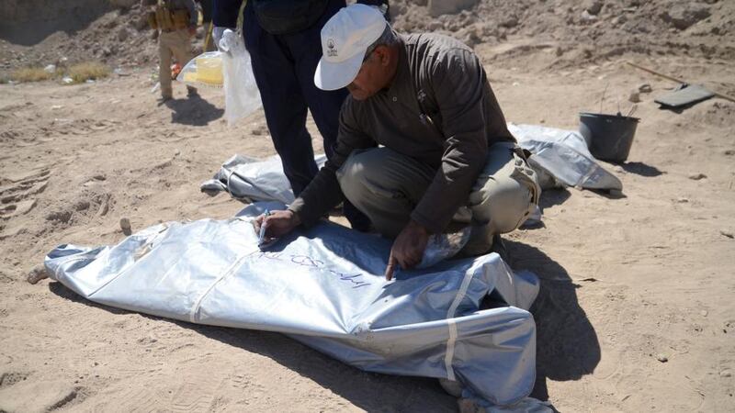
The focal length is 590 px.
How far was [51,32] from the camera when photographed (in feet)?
34.2

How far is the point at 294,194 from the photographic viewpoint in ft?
10.1

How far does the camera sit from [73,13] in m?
10.6

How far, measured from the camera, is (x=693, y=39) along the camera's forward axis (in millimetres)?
5875

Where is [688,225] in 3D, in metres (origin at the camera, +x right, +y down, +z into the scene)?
(1.53, 0.09, 2.82)

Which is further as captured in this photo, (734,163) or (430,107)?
(734,163)

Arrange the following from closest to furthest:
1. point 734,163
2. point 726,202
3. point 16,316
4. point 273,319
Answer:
point 273,319 < point 16,316 < point 726,202 < point 734,163

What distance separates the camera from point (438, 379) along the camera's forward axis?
1868 mm

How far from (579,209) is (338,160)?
1.42 metres

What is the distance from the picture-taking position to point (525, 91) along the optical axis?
17.5 feet

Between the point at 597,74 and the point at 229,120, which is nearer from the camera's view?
the point at 229,120

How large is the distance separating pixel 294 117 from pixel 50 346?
1448mm

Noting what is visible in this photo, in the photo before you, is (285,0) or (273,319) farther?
(285,0)

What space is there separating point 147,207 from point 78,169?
903mm

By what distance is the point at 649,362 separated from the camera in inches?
77.9

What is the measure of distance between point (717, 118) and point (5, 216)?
480 cm

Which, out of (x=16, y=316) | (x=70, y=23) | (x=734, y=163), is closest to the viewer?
(x=16, y=316)

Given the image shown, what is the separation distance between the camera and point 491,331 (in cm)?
172

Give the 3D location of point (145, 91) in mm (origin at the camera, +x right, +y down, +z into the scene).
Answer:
(-2540, -1320, 6758)

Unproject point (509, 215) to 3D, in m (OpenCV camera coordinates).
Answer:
(0.52, 0.03, 2.15)

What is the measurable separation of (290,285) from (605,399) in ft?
3.56

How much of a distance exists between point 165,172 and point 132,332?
193 cm

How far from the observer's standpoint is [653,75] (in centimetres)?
523
